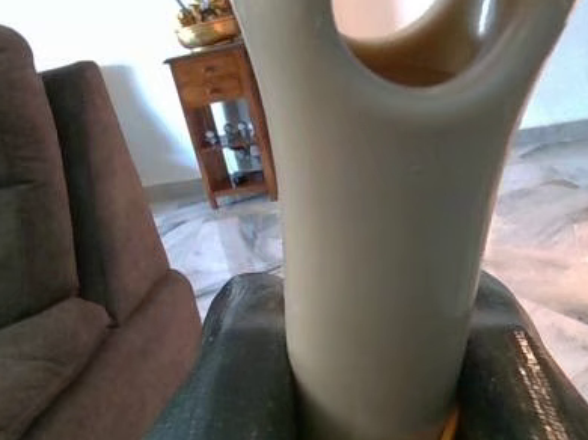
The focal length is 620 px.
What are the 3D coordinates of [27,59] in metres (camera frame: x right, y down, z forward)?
(-0.372, -0.224, 0.890)

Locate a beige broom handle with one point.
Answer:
[395, 201]

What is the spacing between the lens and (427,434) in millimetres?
67

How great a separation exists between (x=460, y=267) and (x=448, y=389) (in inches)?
0.59

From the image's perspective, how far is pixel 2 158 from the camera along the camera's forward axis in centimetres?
83.0

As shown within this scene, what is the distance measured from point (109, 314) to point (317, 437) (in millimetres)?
892

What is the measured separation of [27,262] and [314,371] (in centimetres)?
84.7

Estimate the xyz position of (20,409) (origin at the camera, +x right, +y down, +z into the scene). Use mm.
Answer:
(-328, 227, 735)

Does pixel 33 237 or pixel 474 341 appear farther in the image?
pixel 33 237

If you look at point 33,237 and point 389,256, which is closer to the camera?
point 389,256

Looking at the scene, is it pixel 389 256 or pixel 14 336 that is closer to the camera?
pixel 389 256

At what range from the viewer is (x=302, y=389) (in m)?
0.067

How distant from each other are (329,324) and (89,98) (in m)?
0.961

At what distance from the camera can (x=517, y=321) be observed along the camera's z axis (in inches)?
2.96

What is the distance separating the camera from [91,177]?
926mm

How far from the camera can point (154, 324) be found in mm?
975

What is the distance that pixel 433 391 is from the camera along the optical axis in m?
0.065

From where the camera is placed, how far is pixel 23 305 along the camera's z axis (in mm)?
832
